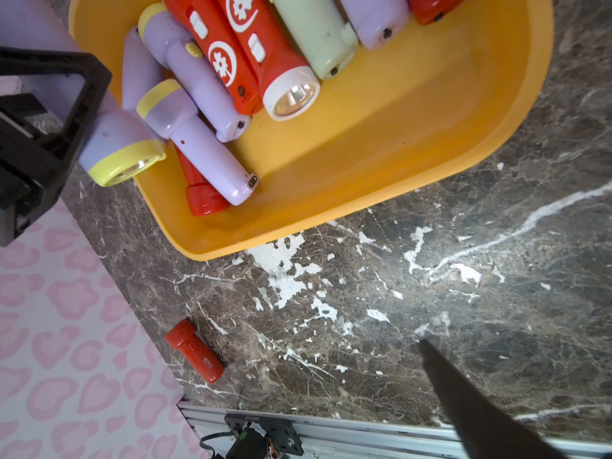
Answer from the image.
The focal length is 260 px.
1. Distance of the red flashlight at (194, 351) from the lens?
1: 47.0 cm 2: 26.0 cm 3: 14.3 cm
1
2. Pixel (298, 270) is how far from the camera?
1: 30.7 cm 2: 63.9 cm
1
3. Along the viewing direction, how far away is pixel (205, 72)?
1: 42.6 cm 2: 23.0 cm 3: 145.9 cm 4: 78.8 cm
2
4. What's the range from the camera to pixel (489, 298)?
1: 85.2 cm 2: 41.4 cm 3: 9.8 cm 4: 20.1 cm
4
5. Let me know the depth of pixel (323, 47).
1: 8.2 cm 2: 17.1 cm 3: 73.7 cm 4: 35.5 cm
2
